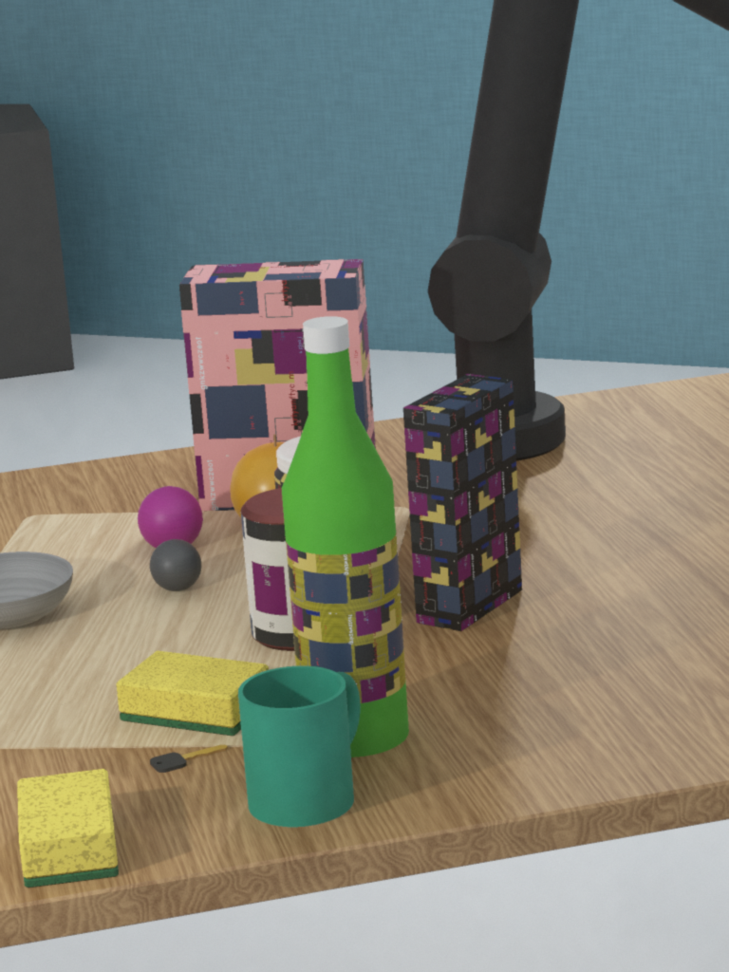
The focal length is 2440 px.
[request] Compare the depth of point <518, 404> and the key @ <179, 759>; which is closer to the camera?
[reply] key @ <179, 759>
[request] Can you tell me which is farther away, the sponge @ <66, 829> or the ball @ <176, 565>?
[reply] ball
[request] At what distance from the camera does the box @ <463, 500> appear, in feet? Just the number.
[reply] 6.1
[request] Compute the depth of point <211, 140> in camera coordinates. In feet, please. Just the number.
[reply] 16.9
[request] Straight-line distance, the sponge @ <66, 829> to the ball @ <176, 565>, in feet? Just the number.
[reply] 1.5
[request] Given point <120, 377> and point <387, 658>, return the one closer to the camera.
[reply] point <387, 658>
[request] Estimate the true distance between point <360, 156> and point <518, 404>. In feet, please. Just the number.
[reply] 9.3
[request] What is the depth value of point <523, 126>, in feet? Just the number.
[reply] 7.1
